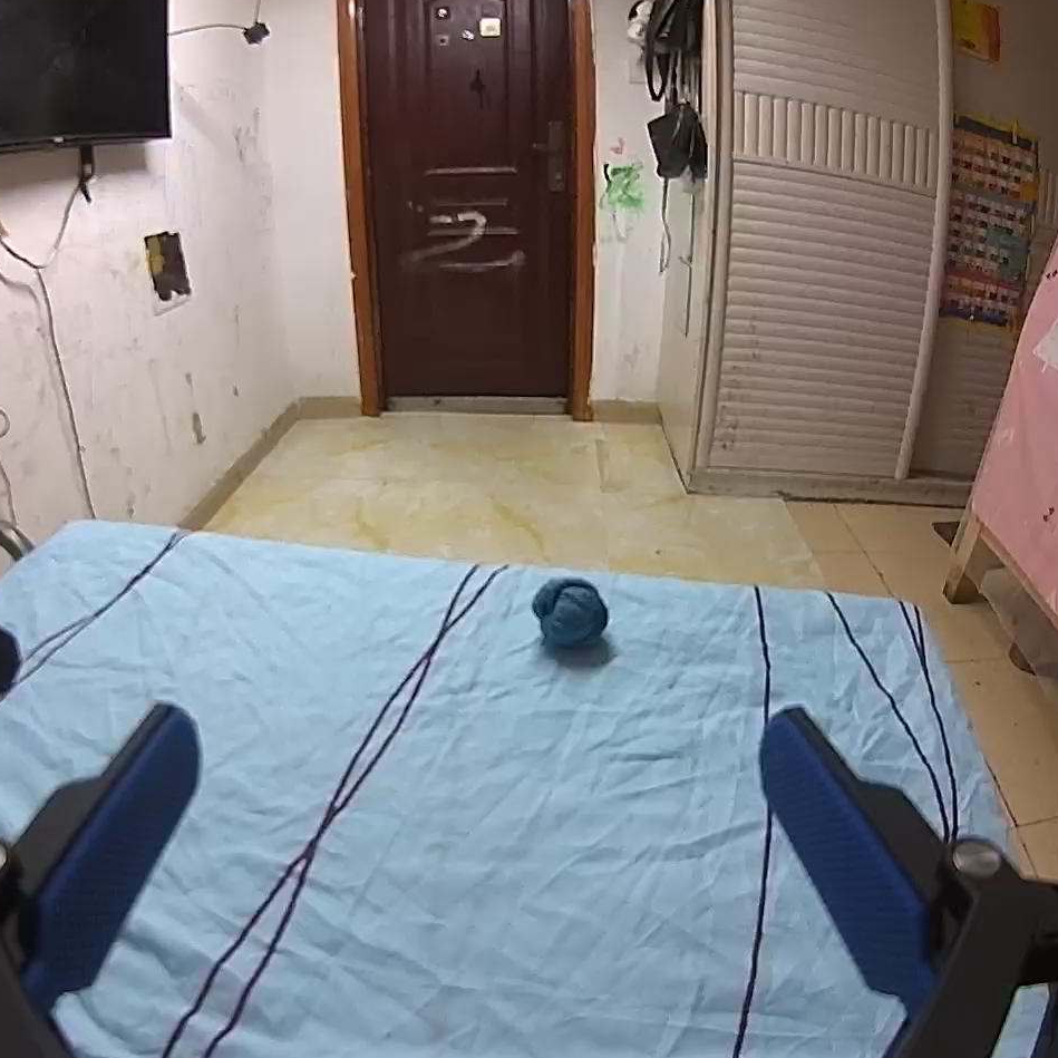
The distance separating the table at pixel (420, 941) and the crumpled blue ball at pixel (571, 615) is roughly seventeen centimetres.
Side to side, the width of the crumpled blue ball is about three centimetres.
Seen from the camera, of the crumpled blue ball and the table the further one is the crumpled blue ball.
